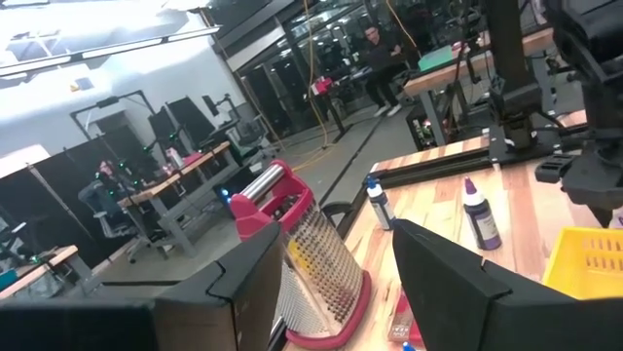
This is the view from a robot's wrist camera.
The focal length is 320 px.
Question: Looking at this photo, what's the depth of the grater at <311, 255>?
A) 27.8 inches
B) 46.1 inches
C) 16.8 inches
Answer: C)

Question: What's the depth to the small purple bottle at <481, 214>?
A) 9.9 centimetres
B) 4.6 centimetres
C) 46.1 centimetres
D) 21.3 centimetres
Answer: C)

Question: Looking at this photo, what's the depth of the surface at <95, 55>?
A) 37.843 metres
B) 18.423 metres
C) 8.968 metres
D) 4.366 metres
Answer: D)

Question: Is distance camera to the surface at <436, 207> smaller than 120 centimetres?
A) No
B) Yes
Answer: B)

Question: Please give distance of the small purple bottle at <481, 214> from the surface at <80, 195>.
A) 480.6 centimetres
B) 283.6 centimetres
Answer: A)

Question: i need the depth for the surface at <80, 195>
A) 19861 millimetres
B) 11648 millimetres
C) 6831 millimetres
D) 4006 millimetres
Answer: D)

